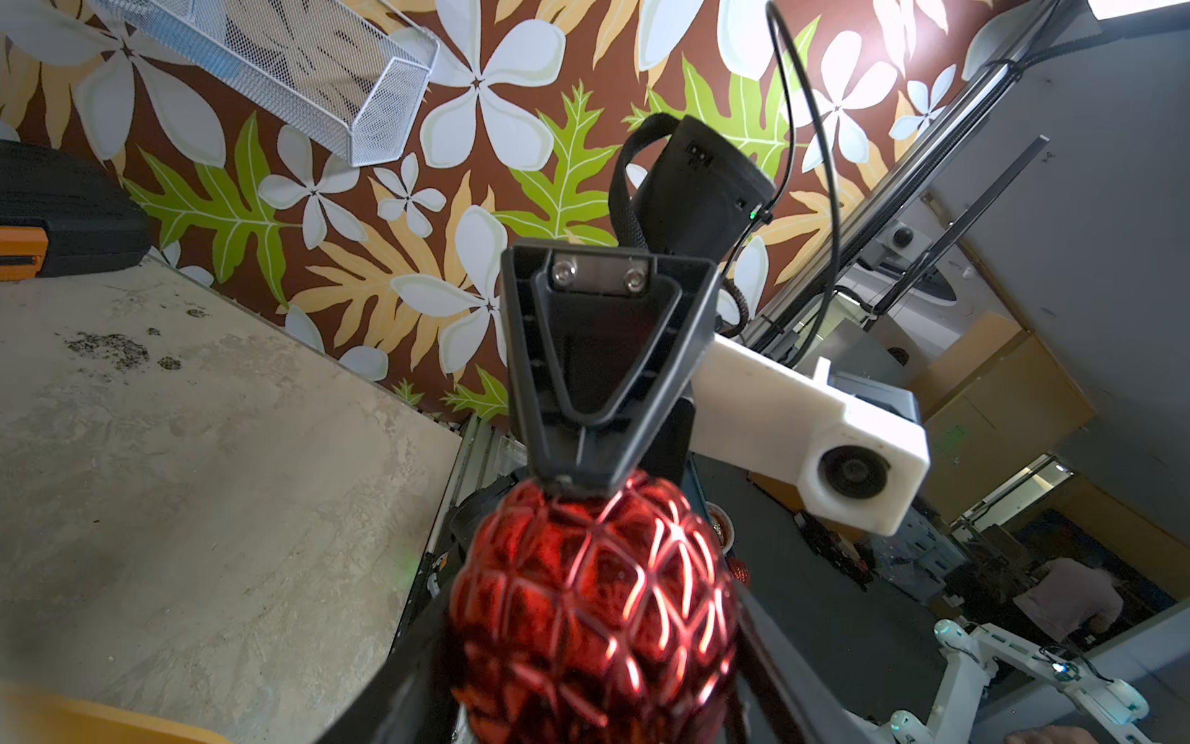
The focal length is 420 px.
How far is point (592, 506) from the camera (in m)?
0.076
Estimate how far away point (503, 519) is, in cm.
7.6
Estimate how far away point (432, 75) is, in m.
0.519
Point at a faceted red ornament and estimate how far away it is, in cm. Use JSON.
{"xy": [592, 597], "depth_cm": 6.5}
